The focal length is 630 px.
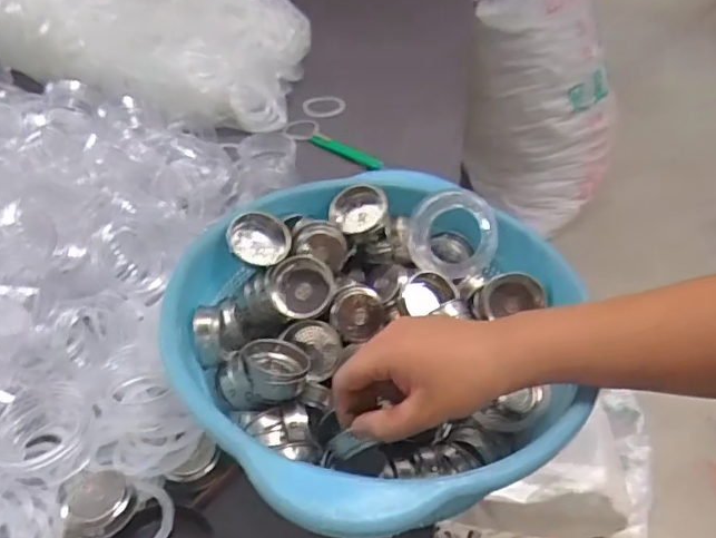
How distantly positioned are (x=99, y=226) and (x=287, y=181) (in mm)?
210

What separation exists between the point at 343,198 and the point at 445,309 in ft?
0.428

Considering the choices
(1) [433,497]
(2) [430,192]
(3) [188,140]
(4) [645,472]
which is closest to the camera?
(1) [433,497]

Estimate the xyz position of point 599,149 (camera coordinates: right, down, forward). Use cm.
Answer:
(66.0, -32.4, 170.9)

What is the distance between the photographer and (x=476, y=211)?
1.608ft

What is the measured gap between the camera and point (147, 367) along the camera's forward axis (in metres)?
0.496

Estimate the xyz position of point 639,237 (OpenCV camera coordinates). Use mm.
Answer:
(822, -90, 1814)

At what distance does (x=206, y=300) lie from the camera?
0.470 m

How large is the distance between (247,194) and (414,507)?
42.0 centimetres

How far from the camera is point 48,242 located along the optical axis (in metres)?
0.533

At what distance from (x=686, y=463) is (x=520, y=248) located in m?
0.842

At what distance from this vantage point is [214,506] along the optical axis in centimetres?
41.9

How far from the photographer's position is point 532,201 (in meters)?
1.743

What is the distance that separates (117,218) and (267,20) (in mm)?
458

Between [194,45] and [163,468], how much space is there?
57.1cm

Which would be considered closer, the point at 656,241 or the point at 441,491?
the point at 441,491

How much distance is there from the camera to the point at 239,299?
0.473 metres

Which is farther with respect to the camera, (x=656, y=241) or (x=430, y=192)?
(x=656, y=241)

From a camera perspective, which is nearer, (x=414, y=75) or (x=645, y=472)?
(x=645, y=472)

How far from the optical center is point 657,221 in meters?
1.846

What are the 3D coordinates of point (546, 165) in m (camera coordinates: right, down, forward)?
(0.511, -0.279, 1.697)

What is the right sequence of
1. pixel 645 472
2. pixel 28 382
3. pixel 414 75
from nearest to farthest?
pixel 28 382 → pixel 645 472 → pixel 414 75

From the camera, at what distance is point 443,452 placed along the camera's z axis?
0.414 metres
